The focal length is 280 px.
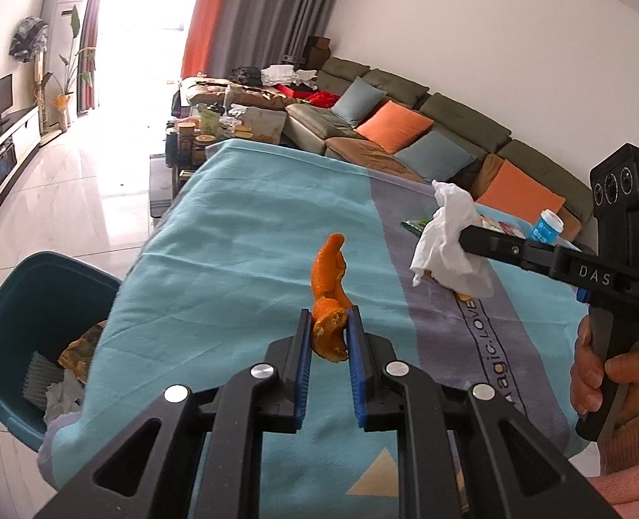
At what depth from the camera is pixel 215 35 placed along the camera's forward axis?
2453 mm

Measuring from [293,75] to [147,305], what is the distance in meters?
3.191

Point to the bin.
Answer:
(6,315)

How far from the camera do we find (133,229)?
3.942 feet

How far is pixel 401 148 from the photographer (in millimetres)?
1828

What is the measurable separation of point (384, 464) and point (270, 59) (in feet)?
13.204

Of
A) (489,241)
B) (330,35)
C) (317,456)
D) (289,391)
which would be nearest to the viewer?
(289,391)

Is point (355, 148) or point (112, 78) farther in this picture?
point (112, 78)

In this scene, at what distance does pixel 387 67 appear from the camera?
7.498 ft

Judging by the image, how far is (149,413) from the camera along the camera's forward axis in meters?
0.057

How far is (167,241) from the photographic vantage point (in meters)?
0.218

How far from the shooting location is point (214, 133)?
0.996m

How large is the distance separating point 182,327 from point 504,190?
1.701m

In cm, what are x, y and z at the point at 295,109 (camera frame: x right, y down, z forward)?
(-20.6, -122.6, 208.9)

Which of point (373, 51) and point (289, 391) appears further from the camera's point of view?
point (373, 51)

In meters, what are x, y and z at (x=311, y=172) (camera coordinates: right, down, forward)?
(-0.011, -0.116, 0.363)

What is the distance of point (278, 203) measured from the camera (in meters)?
0.286

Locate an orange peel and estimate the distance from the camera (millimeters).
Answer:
(331, 278), 141 millimeters

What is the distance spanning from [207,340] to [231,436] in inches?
4.57
